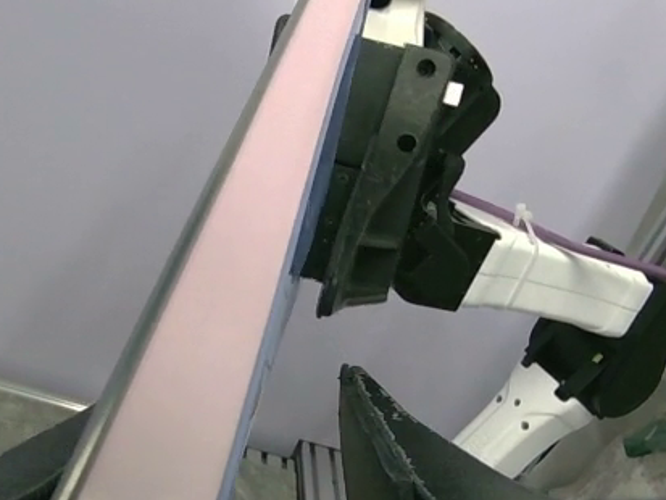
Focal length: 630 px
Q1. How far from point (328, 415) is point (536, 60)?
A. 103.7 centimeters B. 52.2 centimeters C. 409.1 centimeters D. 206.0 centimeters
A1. B. 52.2 centimeters

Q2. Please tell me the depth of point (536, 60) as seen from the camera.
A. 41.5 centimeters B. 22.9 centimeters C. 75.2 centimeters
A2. C. 75.2 centimeters

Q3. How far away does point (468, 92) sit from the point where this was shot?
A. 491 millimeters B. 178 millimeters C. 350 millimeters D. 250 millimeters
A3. C. 350 millimeters

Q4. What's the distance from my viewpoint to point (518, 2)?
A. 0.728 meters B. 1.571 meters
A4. A. 0.728 meters

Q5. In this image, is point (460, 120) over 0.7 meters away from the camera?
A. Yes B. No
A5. B. No

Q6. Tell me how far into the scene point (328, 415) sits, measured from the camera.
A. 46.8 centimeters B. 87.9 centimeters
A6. B. 87.9 centimeters

